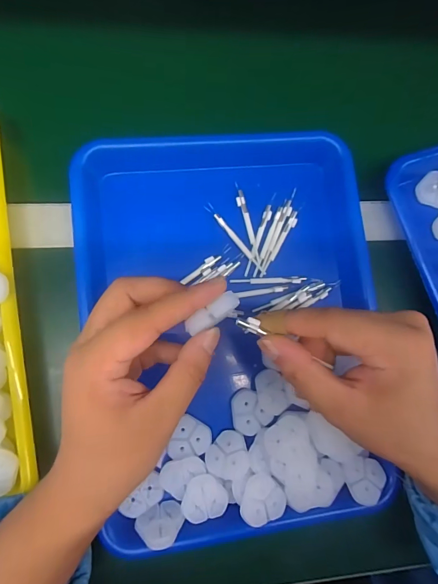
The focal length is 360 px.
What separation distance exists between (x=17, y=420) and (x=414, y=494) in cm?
30.9

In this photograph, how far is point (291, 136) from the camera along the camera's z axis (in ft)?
1.08

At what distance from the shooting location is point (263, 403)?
0.994 ft

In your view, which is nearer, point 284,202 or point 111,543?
point 111,543

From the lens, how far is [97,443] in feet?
0.63

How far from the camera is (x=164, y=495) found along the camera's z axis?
29.2 centimetres

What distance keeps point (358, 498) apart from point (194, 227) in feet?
0.89

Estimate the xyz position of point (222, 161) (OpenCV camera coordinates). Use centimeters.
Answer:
(0.4, -12.2, 33.2)

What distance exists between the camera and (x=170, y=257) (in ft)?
1.10

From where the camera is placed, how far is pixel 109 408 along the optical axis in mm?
193

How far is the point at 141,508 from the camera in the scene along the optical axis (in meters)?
0.28

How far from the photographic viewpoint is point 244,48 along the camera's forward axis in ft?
1.38

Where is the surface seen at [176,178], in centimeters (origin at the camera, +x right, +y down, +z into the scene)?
(-3.9, -10.5, 32.9)

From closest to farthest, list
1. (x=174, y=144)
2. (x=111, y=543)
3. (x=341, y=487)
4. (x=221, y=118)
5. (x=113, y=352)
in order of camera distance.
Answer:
1. (x=113, y=352)
2. (x=111, y=543)
3. (x=341, y=487)
4. (x=174, y=144)
5. (x=221, y=118)

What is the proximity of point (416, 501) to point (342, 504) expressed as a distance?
5.4cm

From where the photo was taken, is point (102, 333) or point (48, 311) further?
point (48, 311)

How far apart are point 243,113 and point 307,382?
36.7cm

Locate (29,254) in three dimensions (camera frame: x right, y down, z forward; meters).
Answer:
(-0.160, -0.031, 0.299)

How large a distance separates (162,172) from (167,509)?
0.942ft

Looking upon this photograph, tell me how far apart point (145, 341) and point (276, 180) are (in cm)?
21.7

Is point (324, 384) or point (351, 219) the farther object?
point (351, 219)

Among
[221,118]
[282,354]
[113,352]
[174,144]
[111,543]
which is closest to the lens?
[113,352]

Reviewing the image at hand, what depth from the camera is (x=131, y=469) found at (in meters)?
0.20
